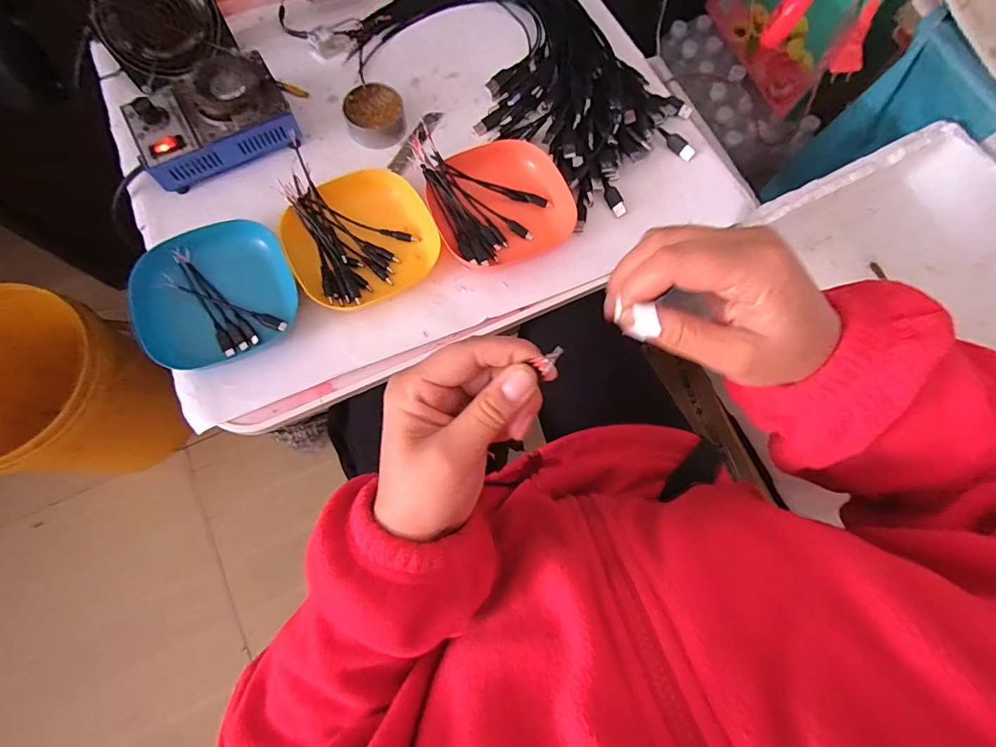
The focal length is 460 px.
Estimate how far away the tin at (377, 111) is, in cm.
50.4
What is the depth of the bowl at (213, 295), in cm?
43.6
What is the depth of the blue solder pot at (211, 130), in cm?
47.3
